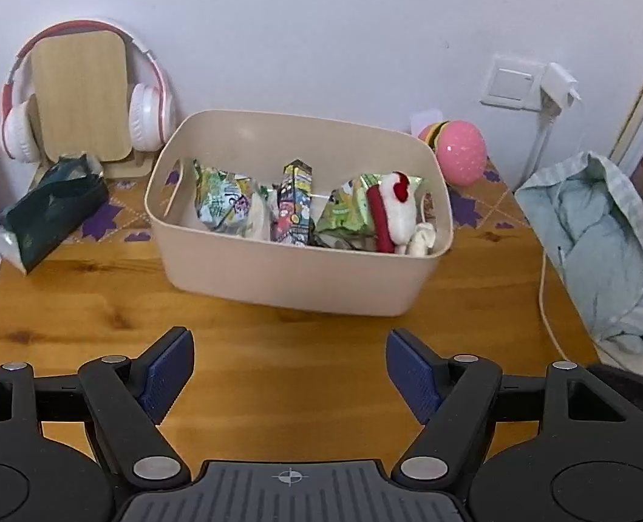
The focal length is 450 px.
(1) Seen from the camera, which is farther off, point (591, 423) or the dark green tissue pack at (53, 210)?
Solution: Probably the dark green tissue pack at (53, 210).
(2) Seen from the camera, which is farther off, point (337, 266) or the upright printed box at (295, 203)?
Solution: Probably the upright printed box at (295, 203).
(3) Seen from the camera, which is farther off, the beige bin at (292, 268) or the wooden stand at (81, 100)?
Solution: Probably the wooden stand.
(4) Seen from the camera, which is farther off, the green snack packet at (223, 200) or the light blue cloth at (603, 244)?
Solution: Probably the light blue cloth.
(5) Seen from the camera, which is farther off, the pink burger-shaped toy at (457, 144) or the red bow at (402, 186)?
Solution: Probably the pink burger-shaped toy.
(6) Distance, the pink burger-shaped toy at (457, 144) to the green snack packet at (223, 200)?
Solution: It comes to 0.329 m.
